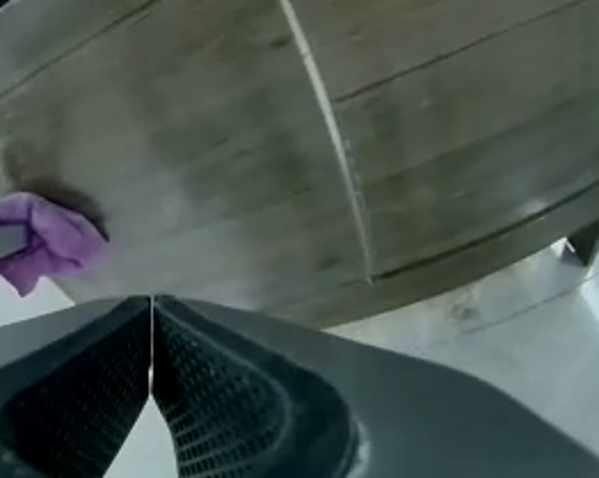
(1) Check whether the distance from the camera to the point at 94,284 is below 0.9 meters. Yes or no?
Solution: yes
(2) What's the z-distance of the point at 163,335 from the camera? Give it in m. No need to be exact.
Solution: 0.10 meters
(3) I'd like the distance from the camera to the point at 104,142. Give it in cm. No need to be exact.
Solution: 26 centimeters
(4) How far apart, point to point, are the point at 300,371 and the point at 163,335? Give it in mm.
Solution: 45 millimeters
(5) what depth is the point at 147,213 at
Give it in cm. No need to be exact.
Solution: 33 centimeters
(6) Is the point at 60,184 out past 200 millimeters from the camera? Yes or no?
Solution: yes
